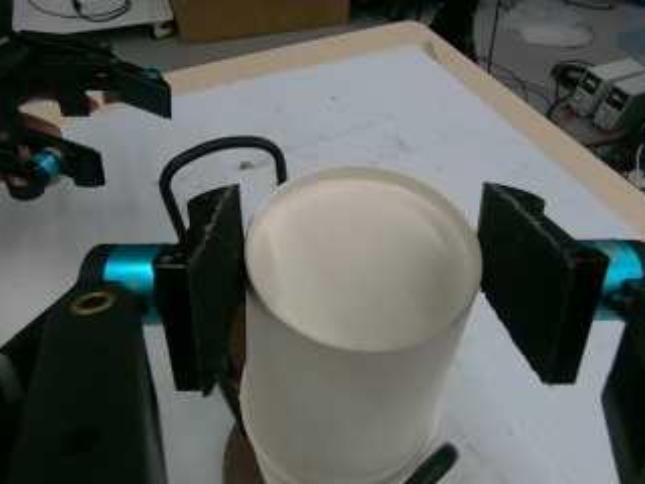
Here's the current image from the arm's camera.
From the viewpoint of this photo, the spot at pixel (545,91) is 173.7 centimeters away.
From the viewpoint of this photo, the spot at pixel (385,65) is 53.8 centimeters away.
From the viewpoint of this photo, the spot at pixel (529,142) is 45.1 centimeters away.
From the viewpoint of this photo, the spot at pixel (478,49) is 189.7 centimeters away.
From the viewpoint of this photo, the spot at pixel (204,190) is 39.5 centimeters away.
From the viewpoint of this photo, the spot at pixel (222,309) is 9.0 centimeters away.
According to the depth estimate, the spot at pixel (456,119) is 47.3 centimeters from the camera.
